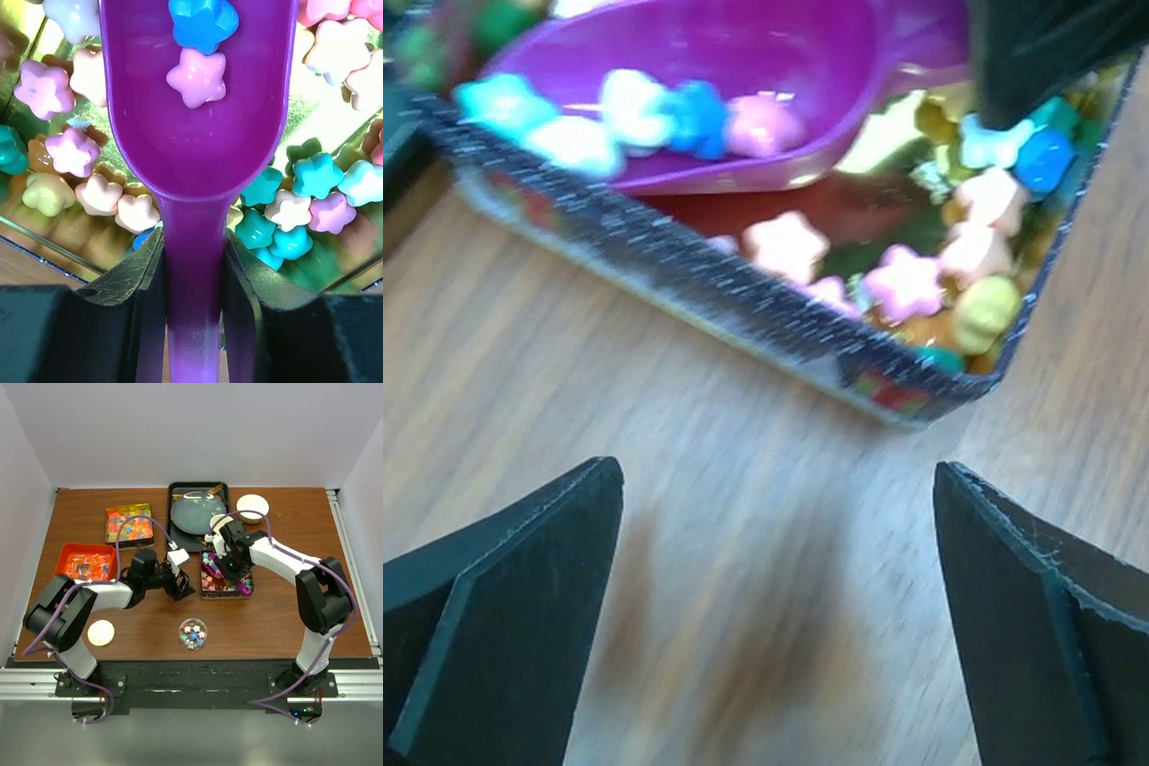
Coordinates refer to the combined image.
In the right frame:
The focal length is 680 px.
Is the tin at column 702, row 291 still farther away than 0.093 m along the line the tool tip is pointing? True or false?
False
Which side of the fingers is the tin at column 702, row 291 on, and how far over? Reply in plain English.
The lateral offset of the tin at column 702, row 291 from the gripper fingertips is 0.021 m to the left.
